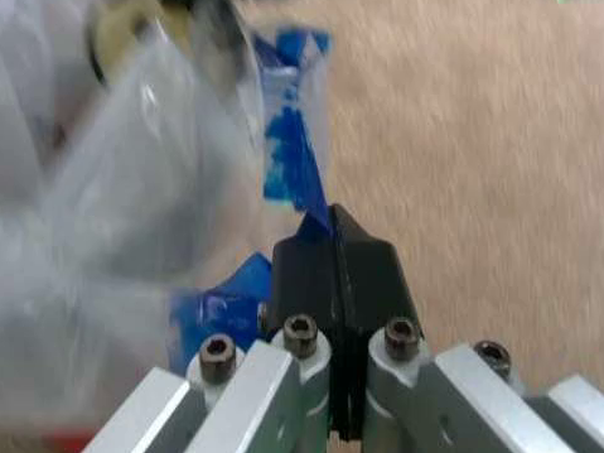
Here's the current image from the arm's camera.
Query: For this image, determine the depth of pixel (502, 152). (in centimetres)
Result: Close to 59.1 centimetres.
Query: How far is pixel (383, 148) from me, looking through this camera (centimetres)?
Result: It's about 58.3 centimetres away.
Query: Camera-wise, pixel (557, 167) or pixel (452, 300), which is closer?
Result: The nearer one is pixel (452, 300).
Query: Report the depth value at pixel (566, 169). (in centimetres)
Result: About 58.2 centimetres from the camera.
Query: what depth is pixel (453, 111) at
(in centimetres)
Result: The camera is 62.5 centimetres from pixel (453, 111).
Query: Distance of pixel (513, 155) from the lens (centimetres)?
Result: Approximately 58.9 centimetres.
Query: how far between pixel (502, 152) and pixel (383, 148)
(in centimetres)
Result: 17.2 centimetres
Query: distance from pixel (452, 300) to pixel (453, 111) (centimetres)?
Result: Estimated: 25.1 centimetres.
